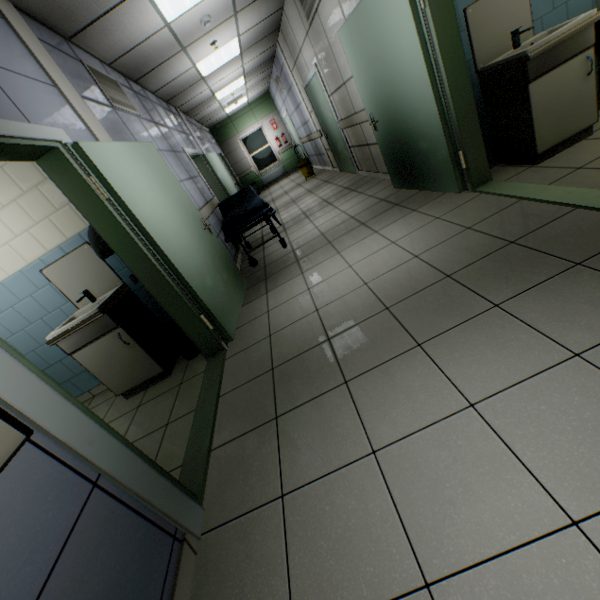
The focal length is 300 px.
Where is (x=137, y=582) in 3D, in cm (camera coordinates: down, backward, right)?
(109, -117, -63)

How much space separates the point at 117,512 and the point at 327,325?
1.72m

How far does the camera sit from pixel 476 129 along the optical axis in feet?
9.51

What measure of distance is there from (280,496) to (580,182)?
3089mm

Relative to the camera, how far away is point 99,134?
2781mm

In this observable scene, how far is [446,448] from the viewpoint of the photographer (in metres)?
1.29

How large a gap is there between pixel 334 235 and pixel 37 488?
12.5 ft

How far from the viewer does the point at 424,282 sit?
7.58ft

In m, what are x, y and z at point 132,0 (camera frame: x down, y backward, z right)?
(-3.24, -3.28, -1.81)

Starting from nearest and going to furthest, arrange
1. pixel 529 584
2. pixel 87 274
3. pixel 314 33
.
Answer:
1. pixel 529 584
2. pixel 87 274
3. pixel 314 33

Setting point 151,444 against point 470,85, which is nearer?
point 151,444

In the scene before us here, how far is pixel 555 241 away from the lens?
1980mm

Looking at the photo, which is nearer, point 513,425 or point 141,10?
point 513,425

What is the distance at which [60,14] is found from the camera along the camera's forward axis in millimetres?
2897

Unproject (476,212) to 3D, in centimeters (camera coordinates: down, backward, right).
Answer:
(-81, -279, 163)

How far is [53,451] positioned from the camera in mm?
1128

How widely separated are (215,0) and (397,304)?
4.97m

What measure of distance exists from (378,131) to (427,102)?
1174mm

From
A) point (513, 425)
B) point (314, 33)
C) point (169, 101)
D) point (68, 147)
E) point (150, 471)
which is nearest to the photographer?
point (513, 425)

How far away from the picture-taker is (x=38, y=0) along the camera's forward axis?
2.63 meters

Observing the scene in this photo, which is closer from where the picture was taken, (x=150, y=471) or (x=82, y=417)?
(x=82, y=417)

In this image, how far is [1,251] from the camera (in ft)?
9.74

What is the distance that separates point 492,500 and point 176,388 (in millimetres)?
2616
